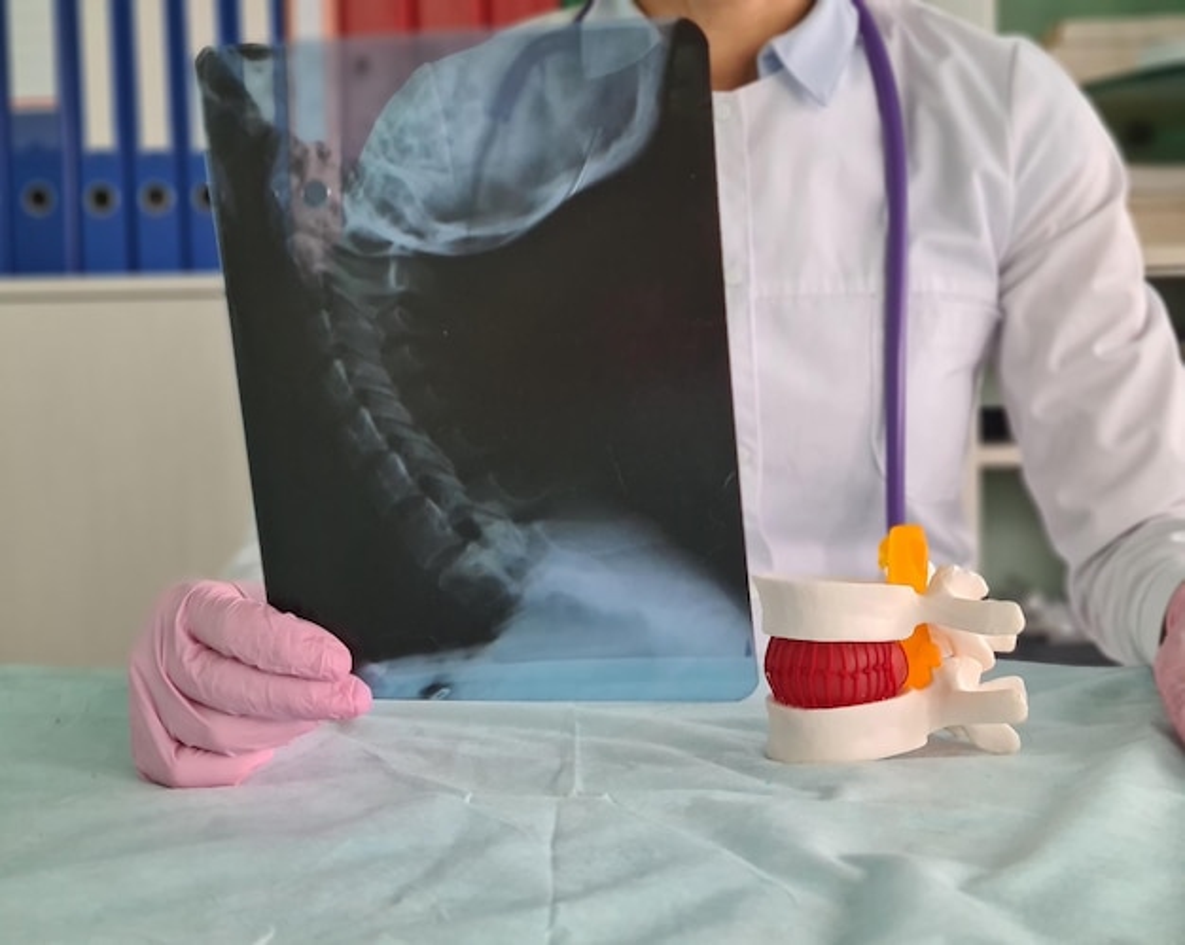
(1) Am I right that the pink latex glove at <229, 684> is closer to the camera than pixel <1102, 411>, or not?
Solution: yes
(2) What depth does the camera see the lumbar spine model at <888, 659> at (mm)?
Solution: approx. 761 mm
(3) Estimate how far from the lens the x-ray film at <487, 356> is. Give it in mm.
Solution: approx. 788 mm
(4) How far are the pink latex glove at <229, 684> and the lumbar spine model at <888, 659> from each other (mm)?
Solution: approx. 242 mm
(5) i need the depth for pixel <229, 641>
Give it in mm.
Solution: approx. 786 mm
(6) I'd like the distance from the camera to pixel <525, 540>. Give it in mm.
Solution: approx. 795 mm
(7) Give me the depth of pixel <636, 362>. Give it in mm.
Solution: approx. 782 mm
